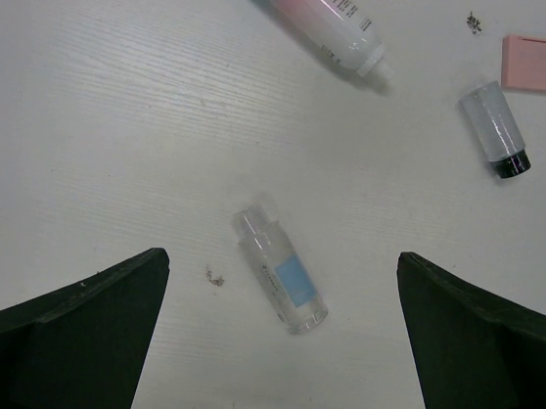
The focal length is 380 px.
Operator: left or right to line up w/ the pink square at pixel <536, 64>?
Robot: Right!
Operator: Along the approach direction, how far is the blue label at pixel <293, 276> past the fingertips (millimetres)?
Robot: Roughly 79 millimetres ahead of the tips.
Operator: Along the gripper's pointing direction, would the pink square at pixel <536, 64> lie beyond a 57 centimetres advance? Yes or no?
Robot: no
